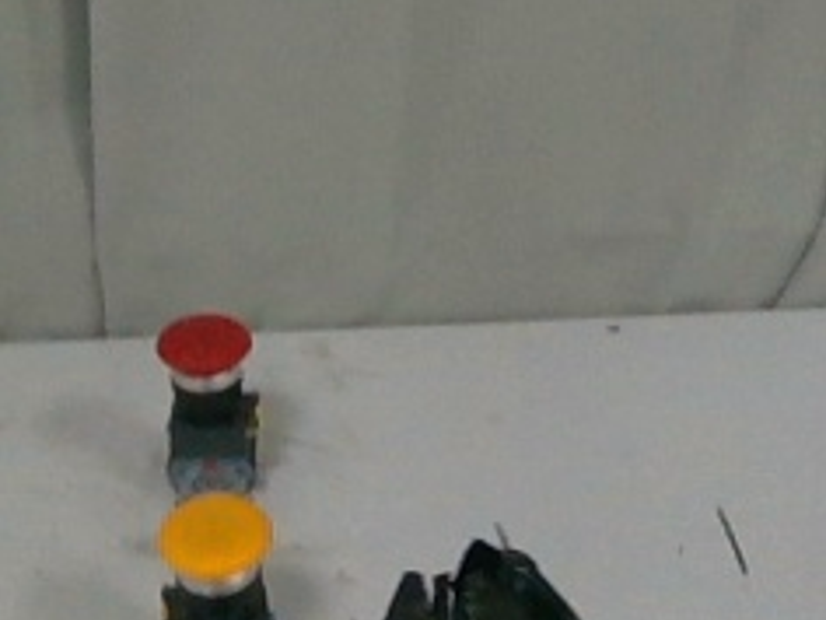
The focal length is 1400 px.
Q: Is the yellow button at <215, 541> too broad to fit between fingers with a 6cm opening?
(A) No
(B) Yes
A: (A) No
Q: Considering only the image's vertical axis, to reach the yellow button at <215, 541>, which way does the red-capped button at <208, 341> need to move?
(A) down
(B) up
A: (A) down
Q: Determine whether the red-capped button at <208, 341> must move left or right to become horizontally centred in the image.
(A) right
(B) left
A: (A) right
